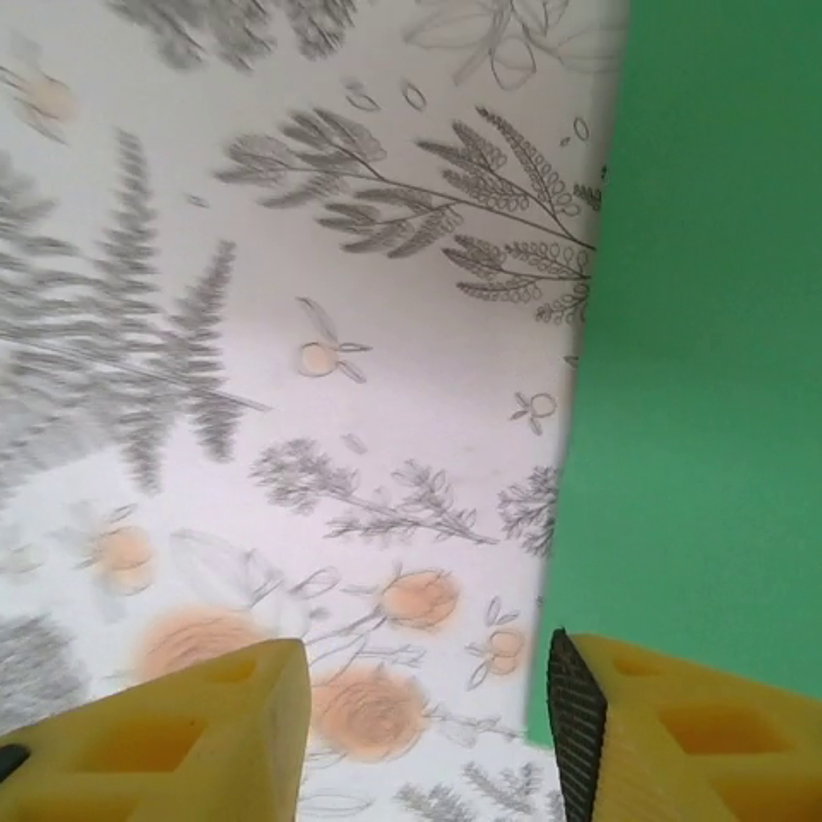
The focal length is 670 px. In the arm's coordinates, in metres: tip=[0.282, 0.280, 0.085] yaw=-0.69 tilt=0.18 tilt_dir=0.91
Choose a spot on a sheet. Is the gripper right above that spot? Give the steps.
Sheet: pixel (781, 343)
Going straight down, the gripper lands at: (431, 488)
Offset right in the picture: about 0.080 m
Offset up in the picture: about 0.034 m
Picture right, in the arm's axes = (cos(yaw), sin(yaw)) = (cos(-0.69), sin(-0.69)) = (0.771, -0.637)
Picture up, in the arm's axes = (-sin(yaw), cos(yaw)) = (0.637, 0.771)
Move = offset right * picture right + offset up * picture up = 0.080 * (0.771, -0.637) + 0.034 * (0.637, 0.771) = (0.083, -0.025) m
New position = tip + move = (0.282, 0.280) + (0.083, -0.025) = (0.365, 0.255) m
Distance to move = sqrt(0.083^2 + (-0.025)^2) = 0.087 m
Lined up (within 0.02 m)? 0.087 >= 0.02, so no
